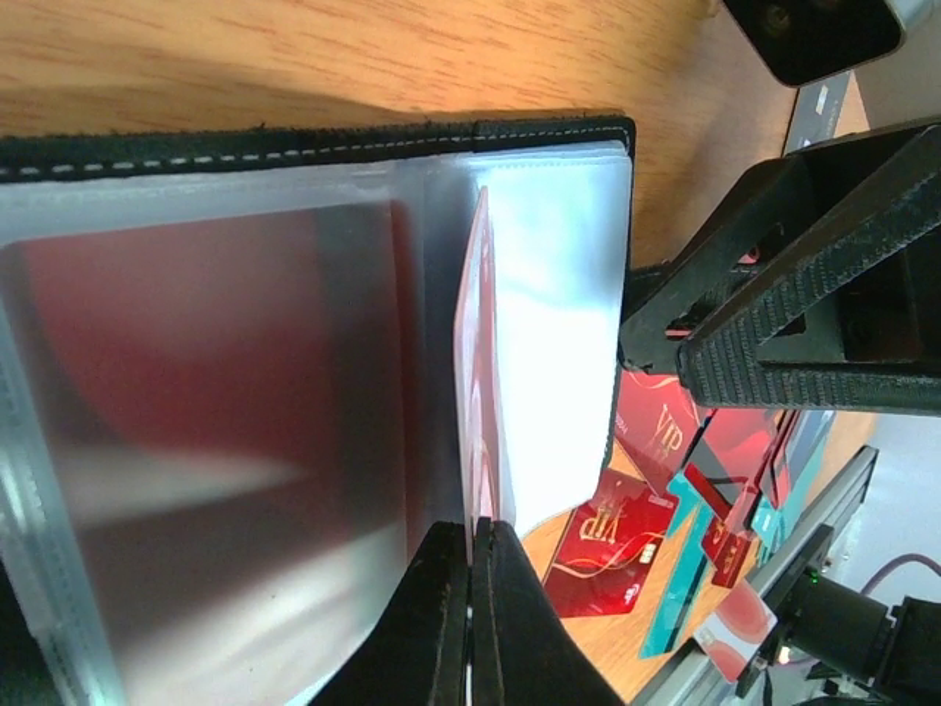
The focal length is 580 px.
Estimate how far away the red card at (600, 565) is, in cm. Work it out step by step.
Real size: about 5.3 cm
Opposite edges: (579, 615), (637, 480)
Size in pixels = sqrt((637 - 579)^2 + (615 - 480)^2) = 147 px
Depth = focal length * real size / size in pixels = 580 * 5.3 / 147 = 20.9 cm
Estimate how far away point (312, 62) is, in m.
0.088
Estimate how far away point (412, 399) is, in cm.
11.6
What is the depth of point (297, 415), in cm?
9.8
